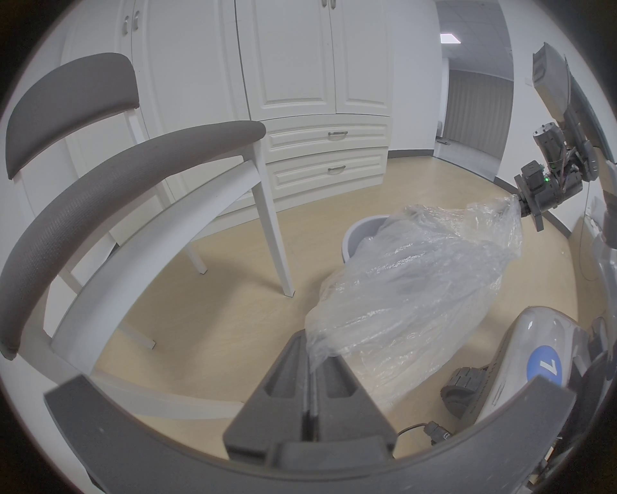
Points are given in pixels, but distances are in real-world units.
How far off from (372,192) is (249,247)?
78.7 cm

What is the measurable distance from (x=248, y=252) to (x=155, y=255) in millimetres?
552

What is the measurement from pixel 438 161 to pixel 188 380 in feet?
9.218

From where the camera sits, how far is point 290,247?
2.146 feet

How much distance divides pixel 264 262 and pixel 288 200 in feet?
1.314

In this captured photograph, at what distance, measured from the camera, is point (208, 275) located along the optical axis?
570mm

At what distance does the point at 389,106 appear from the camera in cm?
70.7

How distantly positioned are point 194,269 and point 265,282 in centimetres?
33.3

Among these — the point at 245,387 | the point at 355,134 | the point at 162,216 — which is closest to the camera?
the point at 162,216

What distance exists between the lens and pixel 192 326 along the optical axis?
41.6 cm

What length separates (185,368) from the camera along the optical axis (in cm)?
32.2

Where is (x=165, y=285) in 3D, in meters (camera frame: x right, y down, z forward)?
(-0.581, 0.151, 0.541)

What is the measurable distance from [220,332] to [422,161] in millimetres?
2332

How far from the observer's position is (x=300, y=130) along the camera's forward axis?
0.635 m

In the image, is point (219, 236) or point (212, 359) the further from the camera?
point (219, 236)

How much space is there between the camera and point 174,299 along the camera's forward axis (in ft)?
1.608

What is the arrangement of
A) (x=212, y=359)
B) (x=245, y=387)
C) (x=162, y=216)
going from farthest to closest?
(x=212, y=359), (x=245, y=387), (x=162, y=216)

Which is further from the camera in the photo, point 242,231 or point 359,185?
point 359,185

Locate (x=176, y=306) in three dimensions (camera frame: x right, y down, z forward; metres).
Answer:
(-0.457, 0.205, 0.467)

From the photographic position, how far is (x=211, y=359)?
1.141ft

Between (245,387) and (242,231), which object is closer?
(245,387)

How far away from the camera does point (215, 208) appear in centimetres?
17.5

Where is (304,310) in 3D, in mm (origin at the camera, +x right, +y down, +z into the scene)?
(-10, 175, 448)
